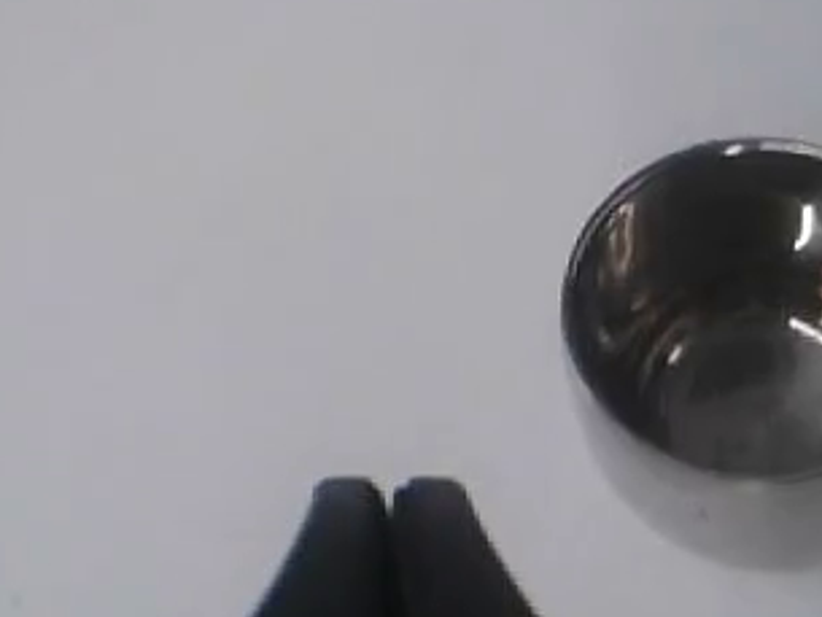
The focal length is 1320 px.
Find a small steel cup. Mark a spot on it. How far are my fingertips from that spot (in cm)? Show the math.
Where the fingertips would meet: pixel (387, 577), depth ≈ 12.0 cm
Small steel cup: pixel (758, 295), depth ≈ 29.9 cm
Ahead = object depth - fingertip depth = 29.9 - 12.0 = 17.9 cm
Right of the fingertips ≈ 8.6 cm
Down from the fingertips ≈ -1.6 cm
Straight-line distance = √(ahead² + right² + down²) = √(17.9² + 8.6² + (-1.6)²) = 19.9 cm
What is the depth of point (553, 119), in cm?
36.4
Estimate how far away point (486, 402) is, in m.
0.33
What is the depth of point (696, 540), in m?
0.27
